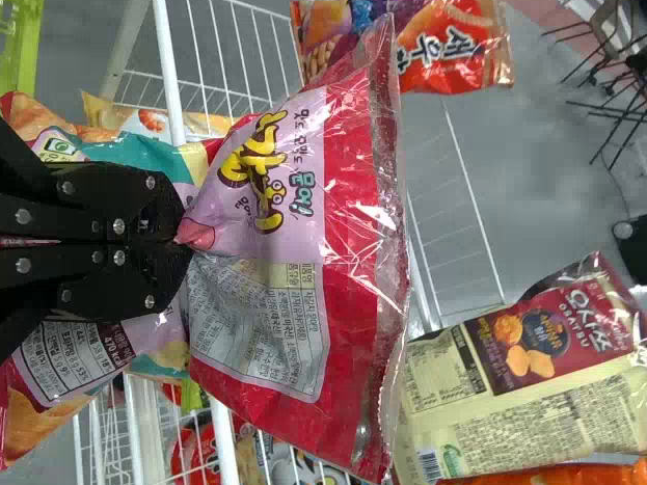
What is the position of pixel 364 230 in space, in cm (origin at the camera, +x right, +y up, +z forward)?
(1.4, 0.4, 14.5)

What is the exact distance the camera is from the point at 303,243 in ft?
0.465

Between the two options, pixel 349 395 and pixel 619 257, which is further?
pixel 619 257

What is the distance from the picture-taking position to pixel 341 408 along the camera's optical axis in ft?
0.458

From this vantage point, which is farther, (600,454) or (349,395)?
(600,454)

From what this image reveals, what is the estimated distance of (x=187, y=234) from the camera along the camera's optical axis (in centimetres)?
15.6

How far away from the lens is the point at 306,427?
144 mm

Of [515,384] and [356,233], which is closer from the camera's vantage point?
[356,233]

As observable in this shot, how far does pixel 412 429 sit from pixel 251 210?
0.262 m

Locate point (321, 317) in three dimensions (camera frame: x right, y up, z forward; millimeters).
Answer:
(-1, -26, 141)

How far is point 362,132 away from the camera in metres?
0.153

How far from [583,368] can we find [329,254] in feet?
0.896

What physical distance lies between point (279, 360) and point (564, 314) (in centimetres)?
27.3

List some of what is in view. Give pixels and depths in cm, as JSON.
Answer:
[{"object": "Jagalchi bag", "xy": [349, 200], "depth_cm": 14.6}]

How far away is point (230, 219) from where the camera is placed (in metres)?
0.156

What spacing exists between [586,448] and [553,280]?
0.420 ft

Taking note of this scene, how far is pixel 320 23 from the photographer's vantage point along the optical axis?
0.435 metres

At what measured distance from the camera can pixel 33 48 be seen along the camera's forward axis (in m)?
0.358
